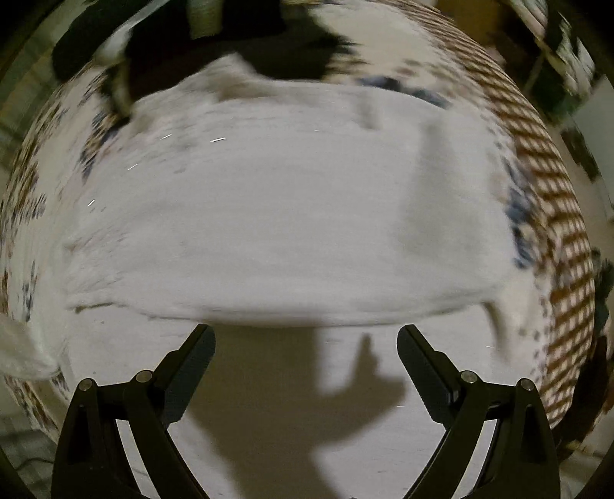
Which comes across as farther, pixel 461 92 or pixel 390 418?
pixel 461 92

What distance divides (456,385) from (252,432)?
194mm

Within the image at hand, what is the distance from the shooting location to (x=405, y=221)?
0.191 metres

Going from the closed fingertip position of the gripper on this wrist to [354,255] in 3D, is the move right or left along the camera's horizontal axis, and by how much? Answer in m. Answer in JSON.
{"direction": "right", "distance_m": 0.040}

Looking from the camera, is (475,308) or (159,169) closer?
(475,308)

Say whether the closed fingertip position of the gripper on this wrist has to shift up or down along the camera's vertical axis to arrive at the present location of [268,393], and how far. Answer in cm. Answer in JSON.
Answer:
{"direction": "down", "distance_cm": 8.0}

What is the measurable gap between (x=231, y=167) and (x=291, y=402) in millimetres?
228

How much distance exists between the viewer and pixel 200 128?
0.229m

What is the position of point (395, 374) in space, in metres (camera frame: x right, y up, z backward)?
(0.080, -0.099, -0.178)

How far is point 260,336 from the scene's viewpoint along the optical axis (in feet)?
0.633

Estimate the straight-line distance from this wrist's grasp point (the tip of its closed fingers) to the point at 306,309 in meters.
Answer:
0.057

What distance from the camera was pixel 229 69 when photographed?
204mm

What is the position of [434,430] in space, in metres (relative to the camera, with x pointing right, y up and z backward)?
(0.131, -0.169, -0.162)

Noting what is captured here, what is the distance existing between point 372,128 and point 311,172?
8.4cm

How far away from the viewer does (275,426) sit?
177mm

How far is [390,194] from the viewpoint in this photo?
196 mm

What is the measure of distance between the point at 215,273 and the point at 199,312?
3.9 cm

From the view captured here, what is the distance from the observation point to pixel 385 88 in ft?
0.706

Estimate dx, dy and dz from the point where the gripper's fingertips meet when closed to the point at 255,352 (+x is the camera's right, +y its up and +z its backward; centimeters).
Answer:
(-4.3, -4.3, -6.1)

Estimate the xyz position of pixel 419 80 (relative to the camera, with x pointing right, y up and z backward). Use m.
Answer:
(0.155, 0.242, -0.217)

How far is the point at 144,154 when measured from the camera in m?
0.235

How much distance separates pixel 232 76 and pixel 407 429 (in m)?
0.425

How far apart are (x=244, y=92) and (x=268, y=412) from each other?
34.3cm

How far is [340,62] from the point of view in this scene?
0.662ft
